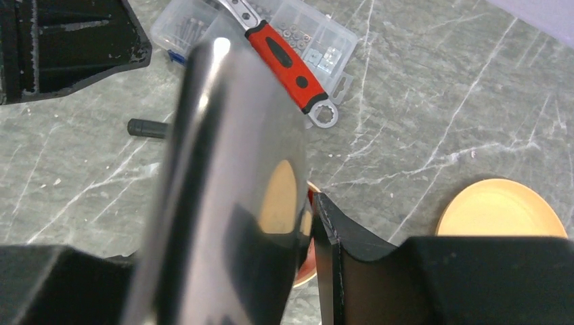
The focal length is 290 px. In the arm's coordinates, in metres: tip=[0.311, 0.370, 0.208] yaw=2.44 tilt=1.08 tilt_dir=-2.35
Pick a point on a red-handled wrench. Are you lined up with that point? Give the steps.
Red-handled wrench: pixel (292, 71)
Where the gripper would land if it went straight down: (262, 211)
Gap right in the picture ≈ 0.025 m
Gap up in the picture ≈ 0.143 m
Picture right, in the arm's axes = (cos(yaw), sin(yaw)) = (cos(2.44), sin(2.44)) = (-0.764, 0.645)
Picture up, in the arm's axes = (-sin(yaw), cos(yaw)) = (-0.645, -0.764)
Move = gap right × picture right + gap up × picture up = 0.025 × (-0.764, 0.645) + 0.143 × (-0.645, -0.764) = (-0.111, -0.093) m
New position = tip + move = (0.311, 0.370) + (-0.111, -0.093) = (0.200, 0.277) m
Length of the move = √((-0.111)² + (-0.093)²) = 0.145 m
Lined up (within 0.02 m)? 0.145 ≥ 0.02, so no
